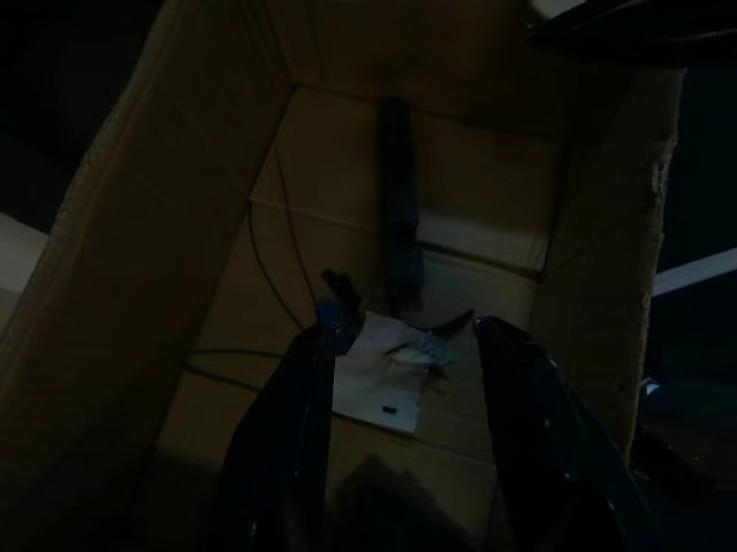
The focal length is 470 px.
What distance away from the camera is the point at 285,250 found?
0.385 metres

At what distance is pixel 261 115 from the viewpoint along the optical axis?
389 millimetres

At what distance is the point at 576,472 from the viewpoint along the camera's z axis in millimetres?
65

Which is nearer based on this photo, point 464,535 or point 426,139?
point 464,535

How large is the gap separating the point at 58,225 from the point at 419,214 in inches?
9.65

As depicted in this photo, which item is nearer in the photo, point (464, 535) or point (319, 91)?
point (464, 535)

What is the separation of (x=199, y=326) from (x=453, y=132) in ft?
0.858

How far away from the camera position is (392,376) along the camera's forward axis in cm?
32.9

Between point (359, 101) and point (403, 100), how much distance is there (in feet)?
0.139

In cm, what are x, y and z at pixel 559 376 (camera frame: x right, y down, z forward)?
(3.2, 1.8, 8.1)

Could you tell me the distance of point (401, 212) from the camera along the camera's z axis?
358 mm

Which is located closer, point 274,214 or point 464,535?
point 464,535

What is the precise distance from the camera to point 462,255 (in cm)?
36.4

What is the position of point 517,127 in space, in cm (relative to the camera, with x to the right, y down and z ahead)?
(11.9, -12.3, 38.8)

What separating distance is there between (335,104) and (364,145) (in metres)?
0.052

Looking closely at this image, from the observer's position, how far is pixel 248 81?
1.161ft

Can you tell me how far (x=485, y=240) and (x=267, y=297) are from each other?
17.7 cm

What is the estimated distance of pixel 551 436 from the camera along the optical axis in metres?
0.070

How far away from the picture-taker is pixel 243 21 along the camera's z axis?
325 millimetres

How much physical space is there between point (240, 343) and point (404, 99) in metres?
0.243

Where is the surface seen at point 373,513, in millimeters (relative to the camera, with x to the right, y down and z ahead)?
(0, 150, 293)
